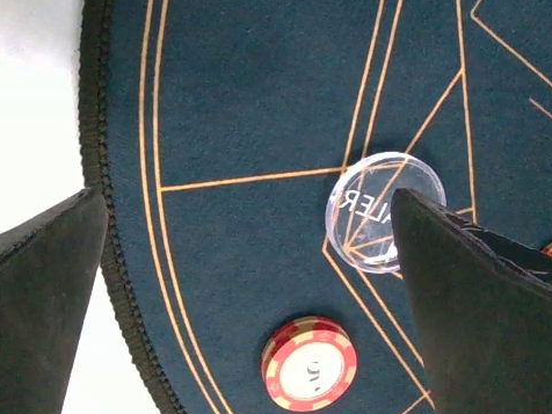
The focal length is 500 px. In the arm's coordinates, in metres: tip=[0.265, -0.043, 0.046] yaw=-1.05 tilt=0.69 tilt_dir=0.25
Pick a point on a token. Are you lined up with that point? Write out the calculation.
Token: pixel (311, 355)
Where the gripper would land if it went straight down: (222, 168)
Offset right in the picture ≈ 0.035 m
Offset up in the picture ≈ -0.081 m
Picture right, in the arm's axes = (cos(yaw), sin(yaw)) = (cos(-1.05), sin(-1.05)) = (0.498, -0.867)
Picture up, in the arm's axes = (-sin(yaw), cos(yaw)) = (0.867, 0.498)
Move = offset right · picture right + offset up · picture up = 0.035 · (0.498, -0.867) + (-0.081) · (0.867, 0.498) = (-0.053, -0.071) m
Goal = tip + move = (0.265, -0.043) + (-0.053, -0.071) = (0.212, -0.114) m
Length of the move = √((-0.053)² + (-0.071)²) = 0.089 m
Lined up (within 0.02 m)? 0.089 ≥ 0.02, so no
